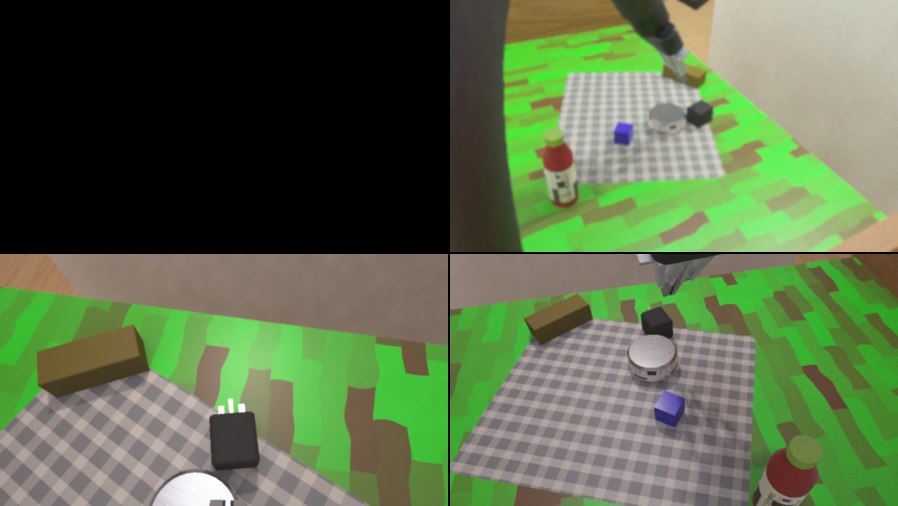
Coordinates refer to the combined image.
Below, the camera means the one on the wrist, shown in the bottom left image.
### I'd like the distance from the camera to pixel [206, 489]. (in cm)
About 25.0 cm

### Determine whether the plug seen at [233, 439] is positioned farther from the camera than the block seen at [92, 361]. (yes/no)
No

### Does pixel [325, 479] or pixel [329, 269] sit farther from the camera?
Pixel [329, 269]

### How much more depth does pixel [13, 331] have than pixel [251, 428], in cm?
About 12.0 cm

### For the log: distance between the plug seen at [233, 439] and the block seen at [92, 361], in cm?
About 17.9 cm

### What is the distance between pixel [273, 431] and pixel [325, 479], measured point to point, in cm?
About 6.9 cm

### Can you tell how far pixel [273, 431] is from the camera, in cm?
About 30.3 cm

